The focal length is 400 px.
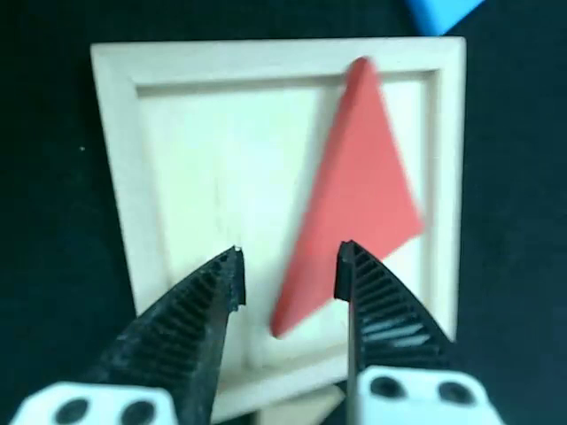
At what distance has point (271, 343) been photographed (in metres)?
0.143

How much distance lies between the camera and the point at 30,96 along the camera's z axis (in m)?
0.103

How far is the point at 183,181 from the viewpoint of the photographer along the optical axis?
119 mm

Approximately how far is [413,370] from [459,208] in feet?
0.357

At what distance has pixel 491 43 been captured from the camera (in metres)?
0.166

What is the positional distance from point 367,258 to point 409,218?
39mm

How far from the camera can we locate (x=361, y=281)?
108 millimetres

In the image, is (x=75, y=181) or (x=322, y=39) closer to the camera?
(x=75, y=181)

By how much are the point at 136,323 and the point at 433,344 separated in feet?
0.221

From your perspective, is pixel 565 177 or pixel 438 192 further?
pixel 565 177

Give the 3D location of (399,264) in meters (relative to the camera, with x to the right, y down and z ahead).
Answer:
(0.048, 0.023, 0.161)

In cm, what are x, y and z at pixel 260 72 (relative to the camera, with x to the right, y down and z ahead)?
(-0.5, -4.1, 12.1)

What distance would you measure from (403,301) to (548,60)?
0.152 metres

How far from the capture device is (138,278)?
117 millimetres

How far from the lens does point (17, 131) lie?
0.339 ft

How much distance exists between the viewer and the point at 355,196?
5.36 inches

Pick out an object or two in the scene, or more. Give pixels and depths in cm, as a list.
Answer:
- red triangle (359, 194): 13.6 cm
- square wooden tray (267, 57): 12.2 cm
